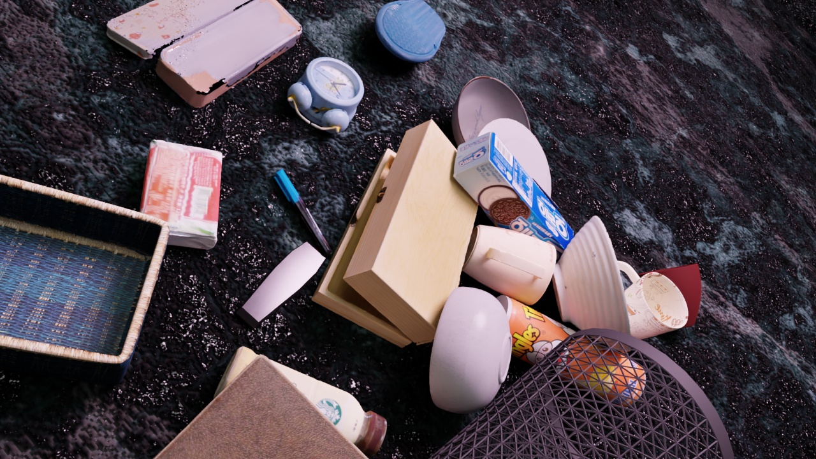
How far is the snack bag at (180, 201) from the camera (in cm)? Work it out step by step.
Edges: (180, 144), (180, 246)
Actual size ≈ 10.9 cm
Size in pixels = 246 - 144 = 102 px
Focal length ≈ 580 px
Depth = focal length · actual size / size in pixels = 580 · 10.9 / 102 = 62.0 cm
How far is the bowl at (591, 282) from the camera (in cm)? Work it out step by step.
Edges: (594, 216), (617, 332)
Actual size ≈ 15.1 cm
Size in pixels = √((617 - 594)² + (332 - 216)²) = 118 px
Depth = focal length · actual size / size in pixels = 580 · 15.1 / 118 = 74.2 cm
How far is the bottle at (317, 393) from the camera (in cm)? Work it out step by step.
Edges: (224, 371), (386, 433)
Actual size ≈ 16.5 cm
Size in pixels = √((386 - 224)² + (433 - 371)²) = 173 px
Depth = focal length · actual size / size in pixels = 580 · 16.5 / 173 = 55.3 cm
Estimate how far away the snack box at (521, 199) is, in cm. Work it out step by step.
Edges: (466, 141), (561, 252)
Actual size ≈ 19.3 cm
Size in pixels = √((561 - 466)² + (252 - 141)²) = 146 px
Depth = focal length · actual size / size in pixels = 580 · 19.3 / 146 = 76.7 cm
